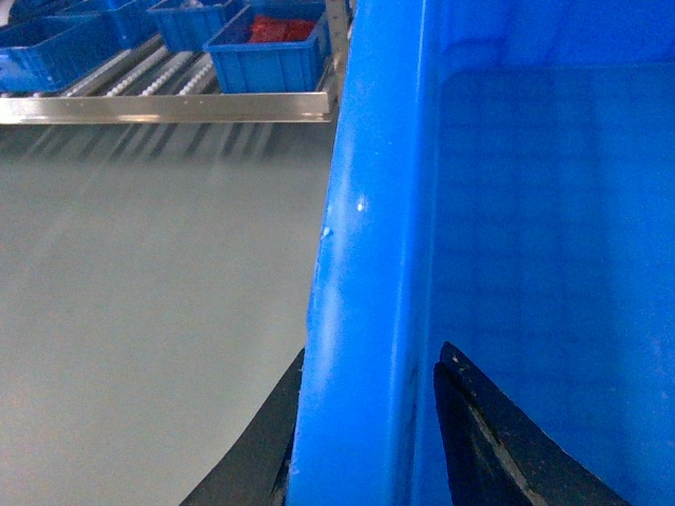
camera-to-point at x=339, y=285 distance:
69 mm
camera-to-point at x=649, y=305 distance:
215 mm
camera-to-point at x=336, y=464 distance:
59 mm
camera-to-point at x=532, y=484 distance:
63 mm
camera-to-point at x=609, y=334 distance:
212 mm
